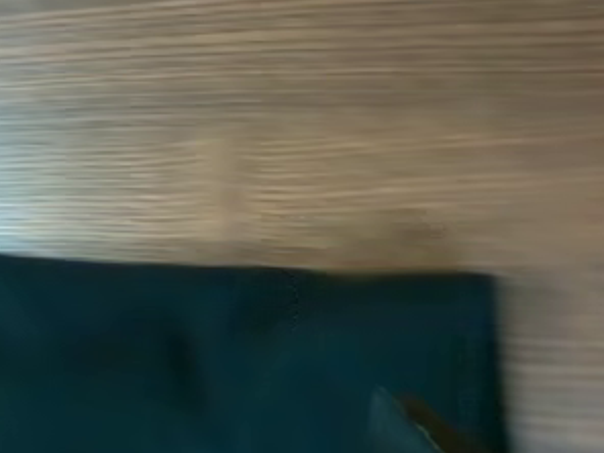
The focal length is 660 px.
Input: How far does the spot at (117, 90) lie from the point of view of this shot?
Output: 217 mm.
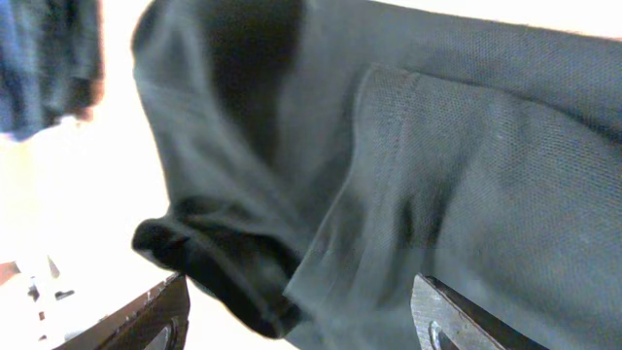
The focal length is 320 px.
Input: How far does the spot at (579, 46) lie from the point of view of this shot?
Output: 97 mm.
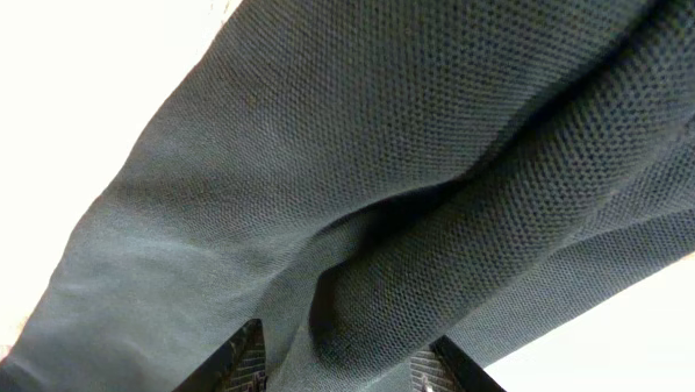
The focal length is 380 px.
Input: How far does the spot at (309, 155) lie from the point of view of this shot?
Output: 71 mm.
